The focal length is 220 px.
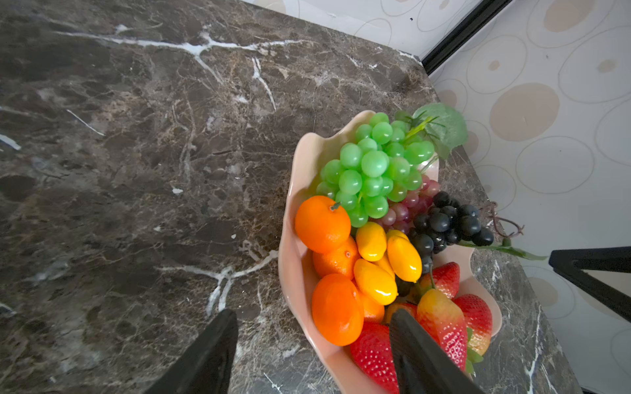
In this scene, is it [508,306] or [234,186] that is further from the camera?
[508,306]

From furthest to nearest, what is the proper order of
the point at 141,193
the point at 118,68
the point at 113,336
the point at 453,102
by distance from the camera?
the point at 453,102, the point at 118,68, the point at 141,193, the point at 113,336

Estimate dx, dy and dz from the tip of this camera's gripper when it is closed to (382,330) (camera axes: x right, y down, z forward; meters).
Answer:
(0.053, 0.043, 0.073)

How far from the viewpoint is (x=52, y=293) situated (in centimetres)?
13.1

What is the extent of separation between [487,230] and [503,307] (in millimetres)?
235

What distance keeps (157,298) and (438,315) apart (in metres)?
0.209

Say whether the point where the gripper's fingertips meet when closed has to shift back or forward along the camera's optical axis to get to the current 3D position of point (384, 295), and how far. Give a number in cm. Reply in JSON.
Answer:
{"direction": "forward", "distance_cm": 7.7}

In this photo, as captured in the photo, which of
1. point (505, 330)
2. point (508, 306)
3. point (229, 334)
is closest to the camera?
point (229, 334)

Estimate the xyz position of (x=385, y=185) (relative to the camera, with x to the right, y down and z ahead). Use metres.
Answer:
(0.058, -0.008, 0.178)

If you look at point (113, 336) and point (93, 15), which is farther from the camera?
point (93, 15)

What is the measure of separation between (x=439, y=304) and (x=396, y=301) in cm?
4.6

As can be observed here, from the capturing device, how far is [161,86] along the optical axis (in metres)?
0.203

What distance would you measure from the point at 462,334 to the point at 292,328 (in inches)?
5.34

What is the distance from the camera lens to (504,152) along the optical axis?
0.480 m

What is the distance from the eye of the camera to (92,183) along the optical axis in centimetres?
15.6

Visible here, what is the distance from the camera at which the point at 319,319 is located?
5.79 inches

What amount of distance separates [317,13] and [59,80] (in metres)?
0.341

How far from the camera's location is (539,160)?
1.435ft

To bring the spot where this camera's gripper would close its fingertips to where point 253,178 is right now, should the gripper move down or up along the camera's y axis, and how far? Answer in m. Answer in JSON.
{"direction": "up", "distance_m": 0.068}

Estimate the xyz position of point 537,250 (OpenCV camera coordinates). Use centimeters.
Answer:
(46.9, 10.4, 45.9)

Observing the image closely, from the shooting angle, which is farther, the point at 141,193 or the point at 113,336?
the point at 141,193

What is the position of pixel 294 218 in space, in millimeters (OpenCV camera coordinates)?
(-14, 16, 171)

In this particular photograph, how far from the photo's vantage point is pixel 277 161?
238 millimetres

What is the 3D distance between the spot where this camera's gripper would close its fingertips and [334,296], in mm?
58

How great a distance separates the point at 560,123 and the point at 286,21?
0.520 meters

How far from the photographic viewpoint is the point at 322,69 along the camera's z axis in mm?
330

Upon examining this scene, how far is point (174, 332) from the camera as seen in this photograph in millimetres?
151
